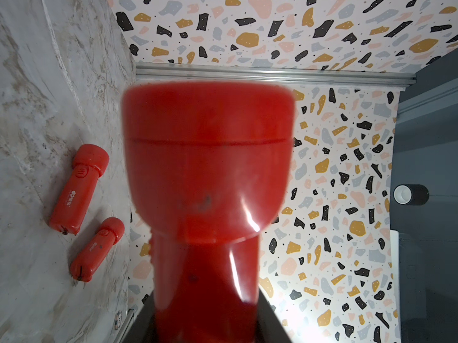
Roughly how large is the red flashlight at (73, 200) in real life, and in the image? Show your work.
Actual span ~ 12.2 cm
Opposite edges: (60, 231), (97, 146)
Span in pixels = sqrt((97 - 60)**2 + (231 - 146)**2) = 93 px
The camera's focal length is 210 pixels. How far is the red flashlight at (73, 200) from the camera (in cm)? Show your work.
Depth = focal length * actual span / span in pixels = 210 * 12.2 / 93 = 27.5 cm
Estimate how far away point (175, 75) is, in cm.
68.3
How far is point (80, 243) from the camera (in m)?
0.338
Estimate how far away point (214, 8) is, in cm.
47.8
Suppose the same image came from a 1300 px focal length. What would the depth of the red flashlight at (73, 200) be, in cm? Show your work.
Depth = focal length * actual span / span in pixels = 1300 * 12.2 / 93 = 170.5 cm
